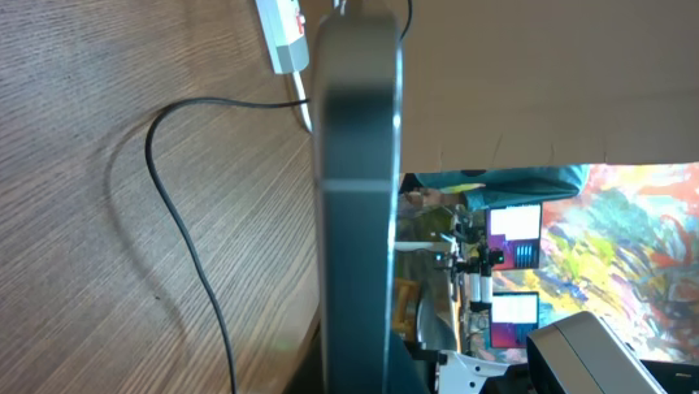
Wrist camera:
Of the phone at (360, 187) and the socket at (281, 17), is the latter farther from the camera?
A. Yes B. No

A

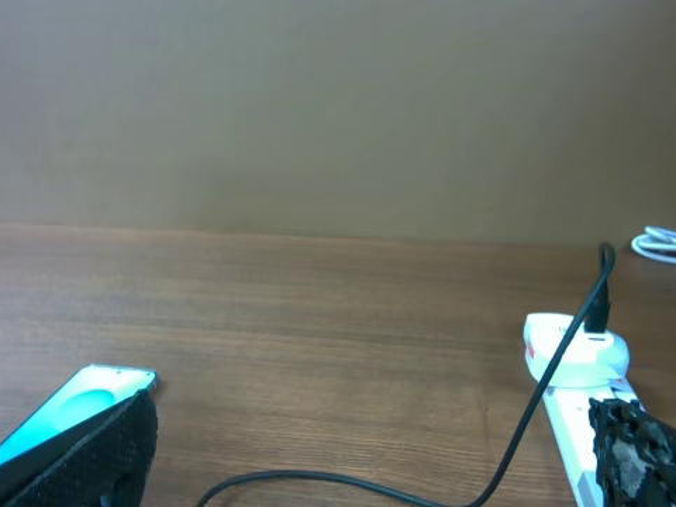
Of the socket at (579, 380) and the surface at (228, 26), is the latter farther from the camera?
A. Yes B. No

A

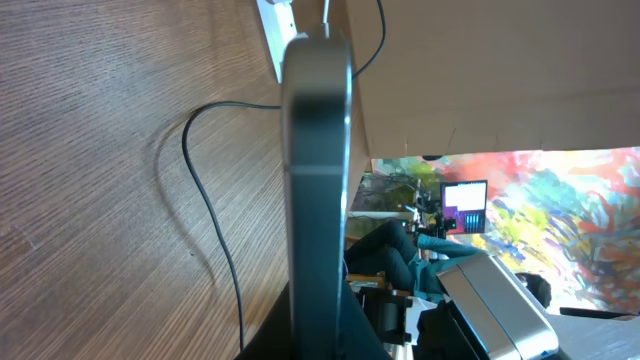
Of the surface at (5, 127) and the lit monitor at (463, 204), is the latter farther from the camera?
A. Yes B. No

A

